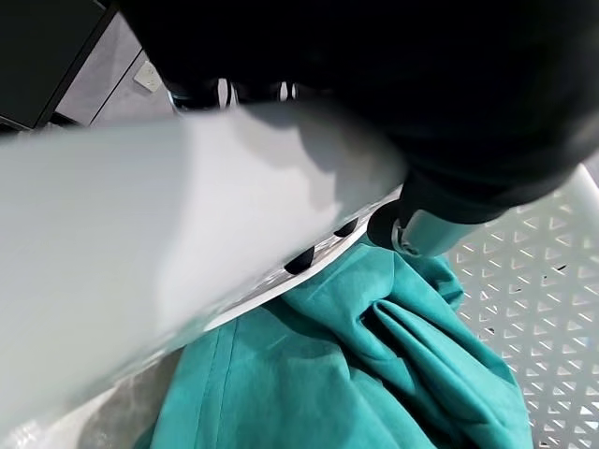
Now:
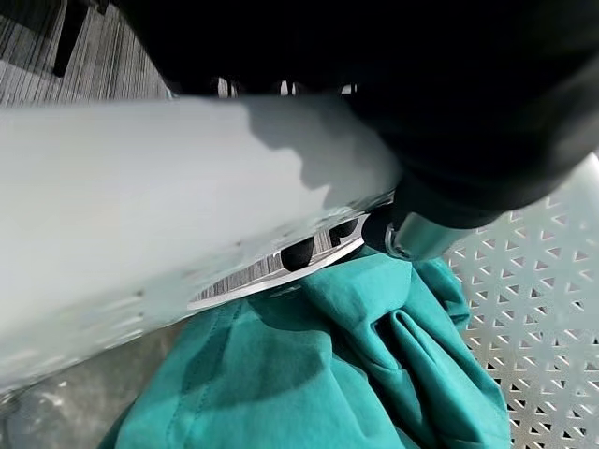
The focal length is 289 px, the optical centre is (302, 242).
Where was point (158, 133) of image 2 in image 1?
[218, 329]
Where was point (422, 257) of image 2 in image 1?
on the gripper
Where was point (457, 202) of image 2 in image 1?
on the gripper
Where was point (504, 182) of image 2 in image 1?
on the gripper
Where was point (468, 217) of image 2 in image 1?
on the gripper
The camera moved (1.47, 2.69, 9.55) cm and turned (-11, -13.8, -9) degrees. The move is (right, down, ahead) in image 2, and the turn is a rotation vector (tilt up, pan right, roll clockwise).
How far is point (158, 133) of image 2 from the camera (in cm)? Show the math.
Match in image 1: (218, 329)
Lens distortion: small
With the camera's turn undone = (218, 329) rotated by (11, 13.8, 9) degrees = (284, 261)
Disparity in y = 261 − 133 = 128 px
Pixels from centre = 261 − 242 = 19 px
Depth = (focal length × move down − pixels from centre × move ahead) ÷ disparity = (289 × 2.69 − 19 × 9.55) ÷ 128 = (777.41 − 181.45) ÷ 128 = 595.96 ÷ 128 = 4.7 cm
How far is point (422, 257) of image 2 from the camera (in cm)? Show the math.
Match in image 1: it moves with the camera, so can't triangulate
Estimated depth ≈ 9.3 cm
